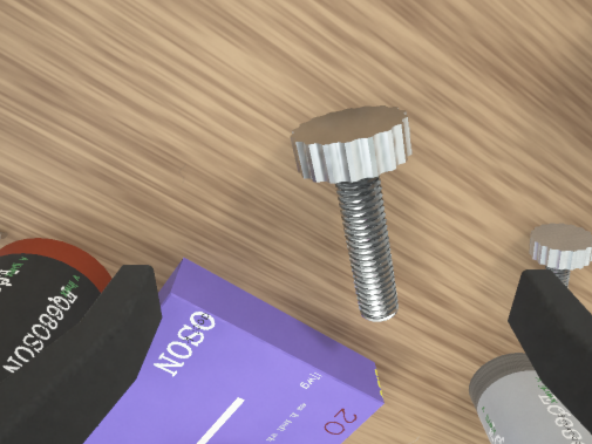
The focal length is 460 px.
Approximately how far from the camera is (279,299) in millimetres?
254

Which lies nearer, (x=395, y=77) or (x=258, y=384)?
(x=395, y=77)

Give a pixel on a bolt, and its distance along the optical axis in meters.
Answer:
(354,158), 0.168 meters

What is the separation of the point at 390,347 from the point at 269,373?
0.258 feet

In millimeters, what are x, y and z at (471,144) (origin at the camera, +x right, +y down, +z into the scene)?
(83, -37, 216)

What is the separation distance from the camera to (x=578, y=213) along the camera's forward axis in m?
0.233

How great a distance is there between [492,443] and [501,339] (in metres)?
0.058

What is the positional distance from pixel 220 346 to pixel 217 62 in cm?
13.1

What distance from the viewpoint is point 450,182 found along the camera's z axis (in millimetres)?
224

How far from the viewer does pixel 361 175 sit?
172 millimetres

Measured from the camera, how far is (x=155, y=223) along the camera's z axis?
9.11 inches

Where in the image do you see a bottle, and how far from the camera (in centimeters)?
[541,439], 22.5 centimeters

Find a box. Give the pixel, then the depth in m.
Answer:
(223, 400), 0.242 m

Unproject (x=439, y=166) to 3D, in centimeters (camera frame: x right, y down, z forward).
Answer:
(6.9, -2.7, 22.1)

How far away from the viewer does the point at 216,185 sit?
0.731 feet

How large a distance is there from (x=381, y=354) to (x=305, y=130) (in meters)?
0.151

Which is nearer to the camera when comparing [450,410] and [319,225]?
[319,225]

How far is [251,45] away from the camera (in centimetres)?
19.5

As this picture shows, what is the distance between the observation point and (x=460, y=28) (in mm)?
193
